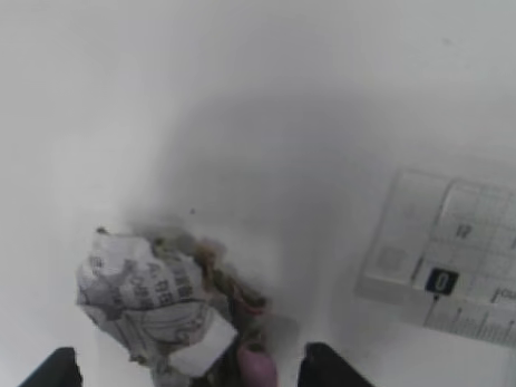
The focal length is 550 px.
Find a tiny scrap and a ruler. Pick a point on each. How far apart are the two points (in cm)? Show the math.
Tiny scrap: at (185, 318), depth ≈ 11.9 cm
Ruler: at (458, 253), depth ≈ 10.3 cm
Difference across the image ≈ 5.3 cm
Depth difference = 11.9 - 10.3 = 1.6 cm
Total distance = sqrt(difference across the image^2 + depth difference^2) = sqrt(5.3^2 + 1.6^2) = 5.5 cm
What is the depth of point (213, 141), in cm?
11.3
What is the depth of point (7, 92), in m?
0.115
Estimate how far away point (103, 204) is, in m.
0.122
